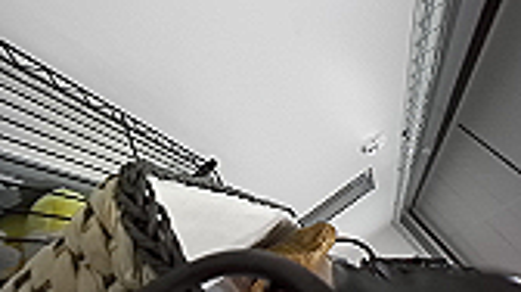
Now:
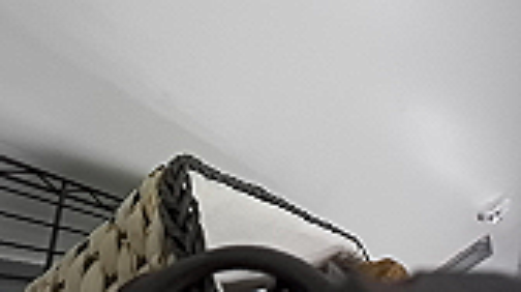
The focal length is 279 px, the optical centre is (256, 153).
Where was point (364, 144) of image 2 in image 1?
[267, 64]
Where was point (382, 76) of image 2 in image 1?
[280, 0]
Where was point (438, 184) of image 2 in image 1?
[330, 114]
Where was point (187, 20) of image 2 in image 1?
out of view
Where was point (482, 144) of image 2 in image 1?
[362, 81]
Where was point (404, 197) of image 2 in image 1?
[303, 122]
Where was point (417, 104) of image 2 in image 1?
[309, 33]
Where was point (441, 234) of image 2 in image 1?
[334, 162]
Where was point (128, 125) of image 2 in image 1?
[44, 1]
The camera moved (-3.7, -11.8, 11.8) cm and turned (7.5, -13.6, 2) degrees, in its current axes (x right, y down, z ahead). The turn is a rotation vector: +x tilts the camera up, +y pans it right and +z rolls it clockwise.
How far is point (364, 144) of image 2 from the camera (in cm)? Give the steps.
In image 1: (267, 64)
Lens distortion: small
Without the rotation = (267, 64) rotated by (-7.5, 13.6, -2) degrees = (331, 99)
Shift in y = 99 - 144 = -45 px
Pixels from centre = 99 - 153 = -54 px
Depth = (focal length * move down - pixels from centre * move ahead) / shift = (279 * (-11.8) - (-54) * 11.8) / (-45) = (-3292.2 - (-637.2)) / (-45) = -2655 / (-45) = 59.0 cm
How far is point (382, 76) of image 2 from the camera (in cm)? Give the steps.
In image 1: (280, 0)
Lens distortion: small
Without the rotation = (280, 0) rotated by (-7.5, 13.6, -2) degrees = (341, 37)
Shift in x = 341 - 382 = -41 px
Pixels from centre = 341 - 256 = 85 px
Depth = (focal length * move right - pixels from centre * move ahead) / shift = (279 * (-3.7) - 85 * 11.8) / (-41) = (-1032.3 - 1003) / (-41) = -2035.3 / (-41) = 49.6 cm
